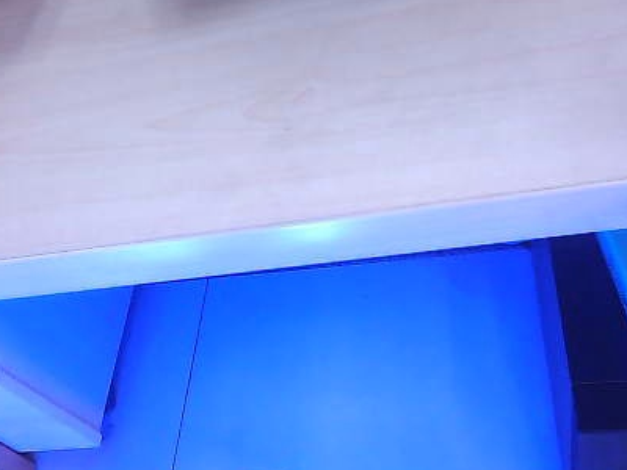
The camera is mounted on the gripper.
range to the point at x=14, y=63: 32.5 centimeters
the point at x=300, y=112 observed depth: 25.7 centimeters
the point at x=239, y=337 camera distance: 106.7 centimeters
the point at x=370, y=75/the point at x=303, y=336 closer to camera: the point at x=370, y=75
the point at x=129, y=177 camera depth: 26.3 centimeters
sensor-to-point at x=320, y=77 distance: 26.4 centimeters
